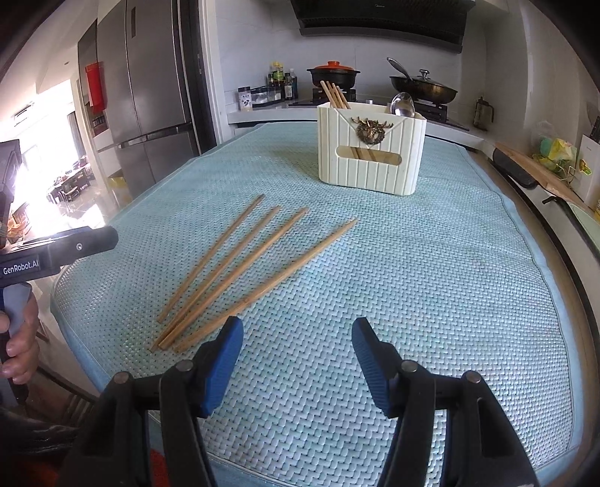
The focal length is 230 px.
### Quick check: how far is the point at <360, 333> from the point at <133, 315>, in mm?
214 millimeters

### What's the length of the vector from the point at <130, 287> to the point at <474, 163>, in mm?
812 millimeters

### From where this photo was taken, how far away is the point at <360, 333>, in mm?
103 millimeters

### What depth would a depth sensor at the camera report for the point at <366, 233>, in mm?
260 millimeters

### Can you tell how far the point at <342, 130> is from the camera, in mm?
282 millimeters

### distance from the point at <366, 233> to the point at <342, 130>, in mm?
152 millimeters

